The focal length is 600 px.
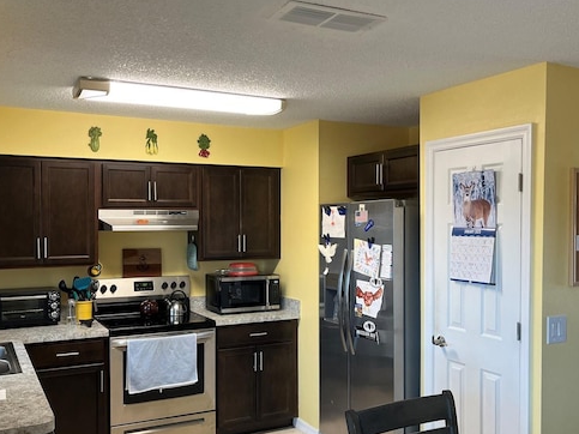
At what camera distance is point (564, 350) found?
298 cm

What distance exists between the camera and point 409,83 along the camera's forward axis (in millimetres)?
3299

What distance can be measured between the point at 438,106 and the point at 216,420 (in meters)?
2.67

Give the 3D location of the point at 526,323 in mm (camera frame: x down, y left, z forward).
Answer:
(522, -1165, 2949)

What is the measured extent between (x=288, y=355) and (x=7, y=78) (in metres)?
2.79

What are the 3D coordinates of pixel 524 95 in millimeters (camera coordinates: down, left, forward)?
(-599, -1157, 2992)

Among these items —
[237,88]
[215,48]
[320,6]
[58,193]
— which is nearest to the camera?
[320,6]

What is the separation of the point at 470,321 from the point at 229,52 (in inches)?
75.1

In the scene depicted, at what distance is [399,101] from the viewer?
3781 millimetres

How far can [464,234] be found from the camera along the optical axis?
10.8 ft

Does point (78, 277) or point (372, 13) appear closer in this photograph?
point (372, 13)

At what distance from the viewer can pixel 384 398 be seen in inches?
148

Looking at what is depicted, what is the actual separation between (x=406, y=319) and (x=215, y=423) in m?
1.65

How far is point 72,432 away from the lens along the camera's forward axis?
12.5 ft

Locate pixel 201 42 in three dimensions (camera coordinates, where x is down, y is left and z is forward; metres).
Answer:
(-0.74, 0.37, 2.55)

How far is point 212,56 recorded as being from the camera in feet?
9.09

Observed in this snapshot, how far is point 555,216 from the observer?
2938 mm

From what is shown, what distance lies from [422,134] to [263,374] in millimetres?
2162

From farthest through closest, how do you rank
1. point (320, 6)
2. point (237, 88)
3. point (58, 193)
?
point (58, 193) → point (237, 88) → point (320, 6)

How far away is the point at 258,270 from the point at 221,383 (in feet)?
3.59

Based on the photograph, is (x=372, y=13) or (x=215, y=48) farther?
(x=215, y=48)

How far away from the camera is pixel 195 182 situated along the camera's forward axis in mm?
4542
